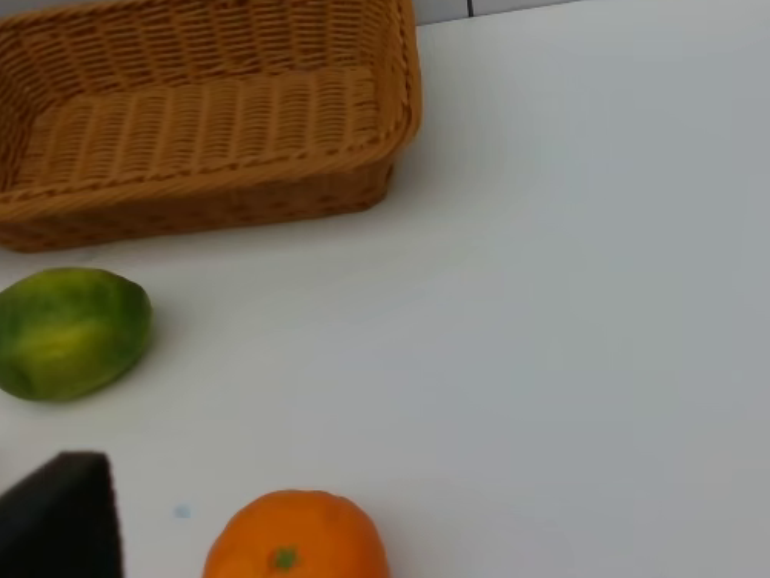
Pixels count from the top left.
Seen from the wrist camera, the tan basket near [177, 208] is offset from the fingertips by 0.144m to the left.
For the fingertips to be even with the tan basket near [177, 208], the arm must advance 0.381m.
